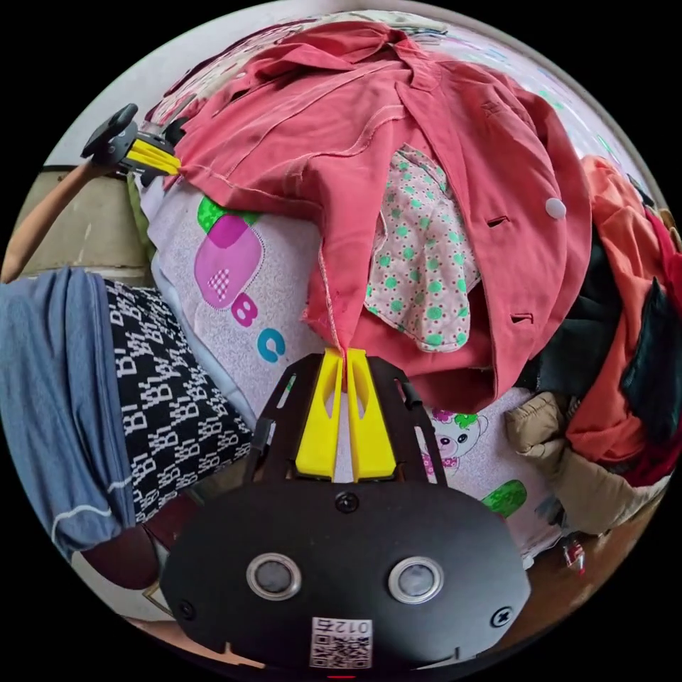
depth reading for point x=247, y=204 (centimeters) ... 25.1
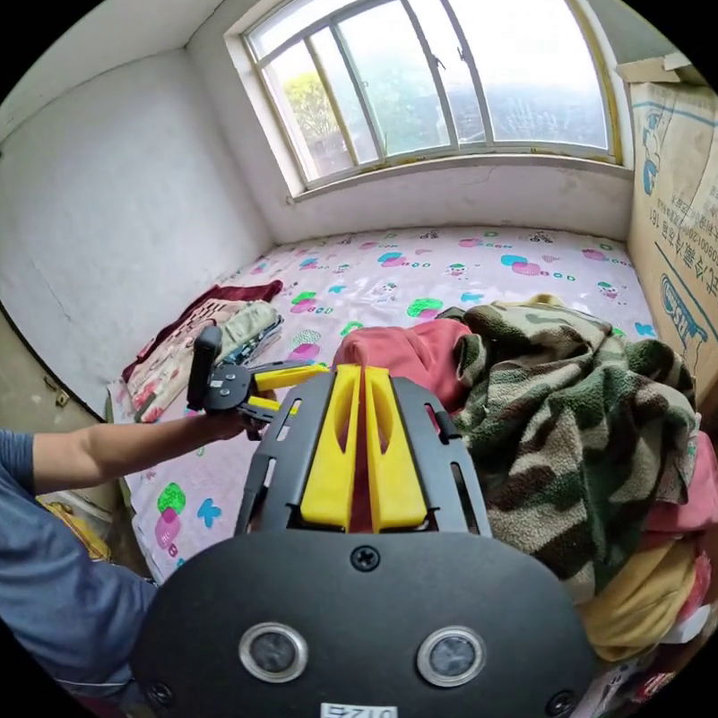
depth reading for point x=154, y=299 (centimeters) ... 204.8
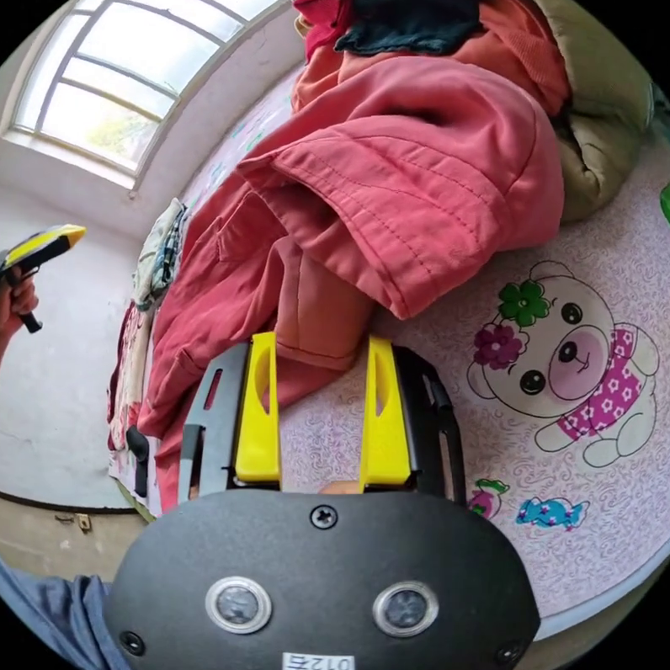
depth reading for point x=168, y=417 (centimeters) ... 40.0
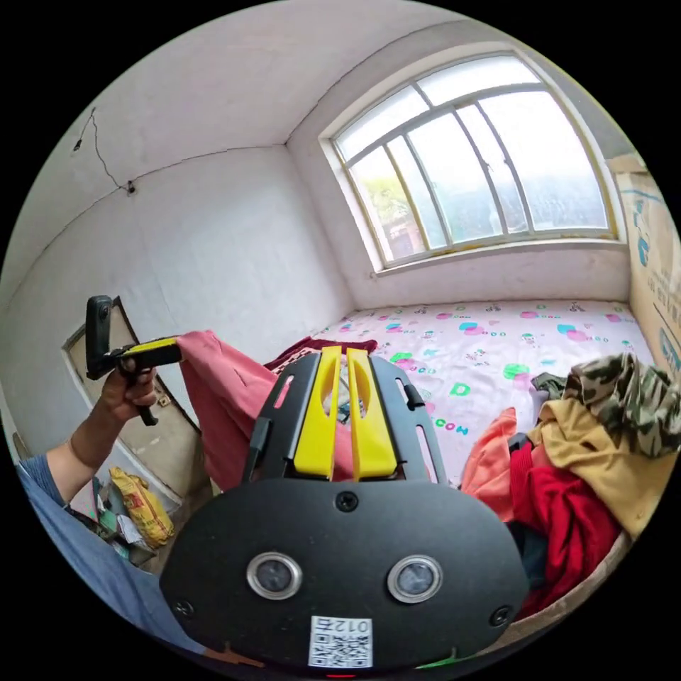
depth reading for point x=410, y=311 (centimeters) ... 233.6
